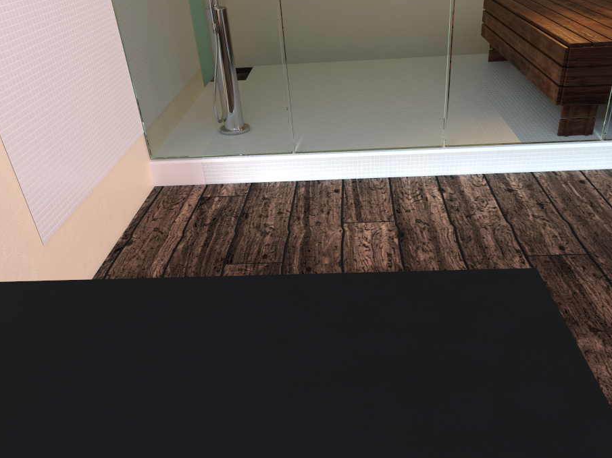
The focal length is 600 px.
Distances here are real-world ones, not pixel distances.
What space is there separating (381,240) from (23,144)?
1.24 metres

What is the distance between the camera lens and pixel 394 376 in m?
0.46

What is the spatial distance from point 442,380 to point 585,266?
175 cm

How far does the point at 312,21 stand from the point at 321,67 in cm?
19

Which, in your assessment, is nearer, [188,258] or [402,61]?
[188,258]

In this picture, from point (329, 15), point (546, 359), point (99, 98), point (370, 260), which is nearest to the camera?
point (546, 359)

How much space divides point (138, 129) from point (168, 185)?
309mm

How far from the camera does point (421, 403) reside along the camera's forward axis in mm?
433

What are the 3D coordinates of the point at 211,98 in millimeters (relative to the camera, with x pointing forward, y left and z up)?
(2639, 416, 571)

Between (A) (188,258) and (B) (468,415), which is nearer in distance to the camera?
(B) (468,415)

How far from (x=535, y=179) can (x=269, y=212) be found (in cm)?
118

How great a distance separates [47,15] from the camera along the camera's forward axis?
192 cm

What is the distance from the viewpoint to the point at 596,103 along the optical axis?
2.56 metres

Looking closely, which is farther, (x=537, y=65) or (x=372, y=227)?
(x=537, y=65)

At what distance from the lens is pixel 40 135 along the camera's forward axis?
6.00ft

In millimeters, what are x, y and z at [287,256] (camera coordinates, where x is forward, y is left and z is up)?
(2185, 68, -101)

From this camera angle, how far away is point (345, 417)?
426 millimetres

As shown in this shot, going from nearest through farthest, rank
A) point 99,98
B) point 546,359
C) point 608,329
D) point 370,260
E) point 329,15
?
point 546,359 → point 608,329 → point 370,260 → point 99,98 → point 329,15

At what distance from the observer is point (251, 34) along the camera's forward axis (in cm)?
249

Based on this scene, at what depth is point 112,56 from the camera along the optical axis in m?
2.43

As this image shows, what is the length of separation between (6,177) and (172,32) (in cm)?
113

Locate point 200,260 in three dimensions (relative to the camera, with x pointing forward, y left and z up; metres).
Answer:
(2.20, 0.39, -0.12)

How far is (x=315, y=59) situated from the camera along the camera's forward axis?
2.53 meters
